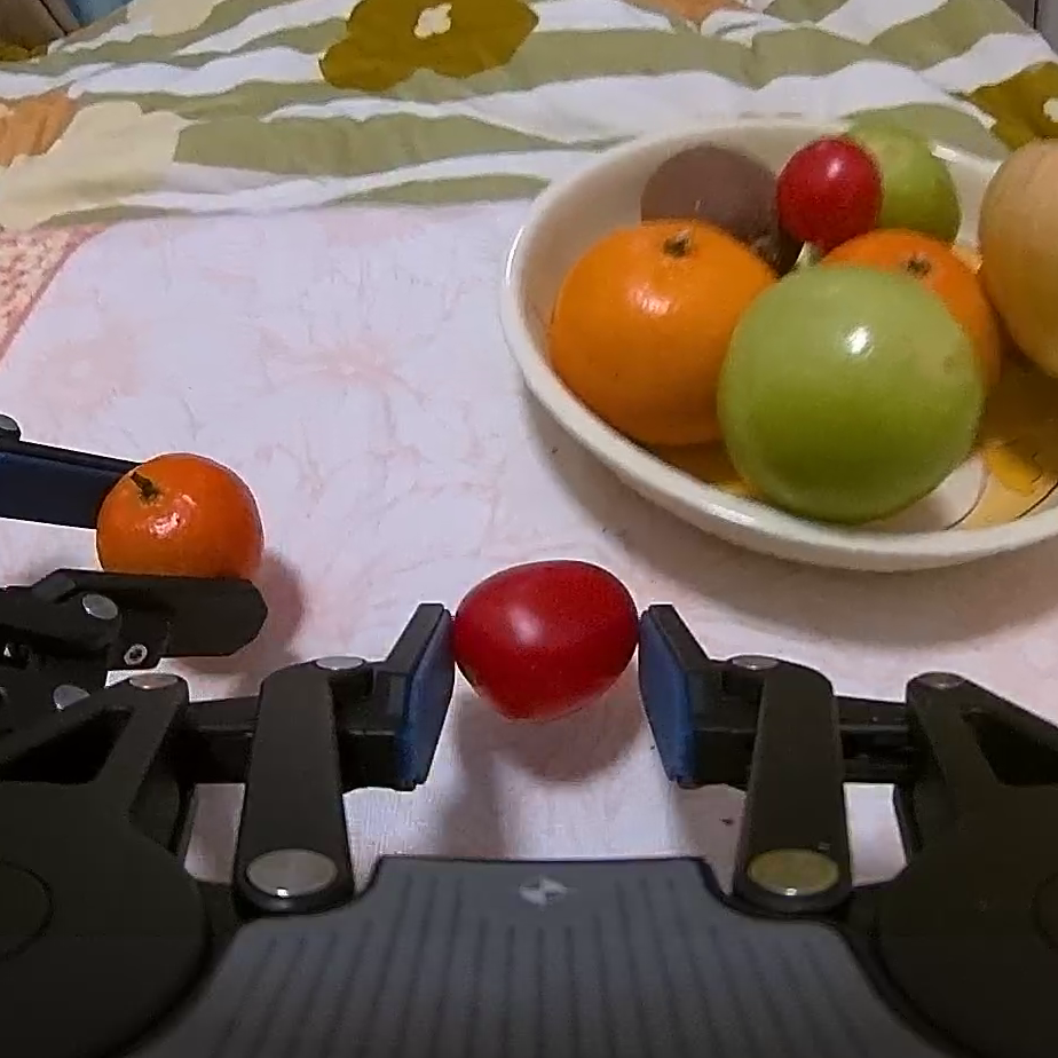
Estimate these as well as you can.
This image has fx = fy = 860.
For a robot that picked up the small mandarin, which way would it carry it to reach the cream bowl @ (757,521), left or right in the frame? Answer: right
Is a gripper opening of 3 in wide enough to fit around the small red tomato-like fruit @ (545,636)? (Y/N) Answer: Y
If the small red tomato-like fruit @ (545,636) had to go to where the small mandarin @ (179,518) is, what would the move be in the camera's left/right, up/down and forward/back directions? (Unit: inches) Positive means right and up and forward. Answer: -3.0, 0.6, 1.3
